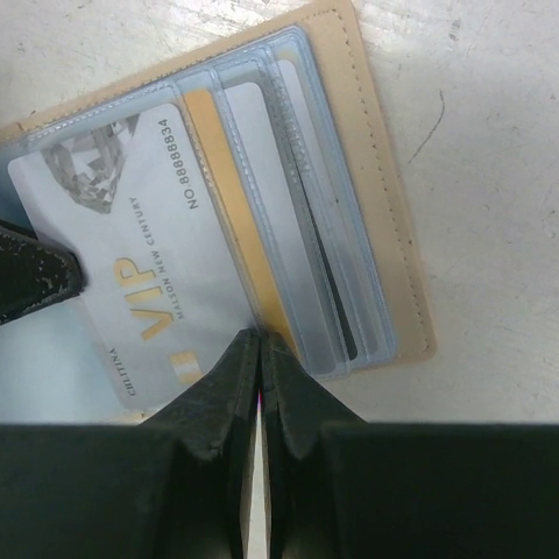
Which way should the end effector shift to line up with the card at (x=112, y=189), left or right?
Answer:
Left
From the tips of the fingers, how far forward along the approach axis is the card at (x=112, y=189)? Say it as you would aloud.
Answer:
Thirty-two millimetres
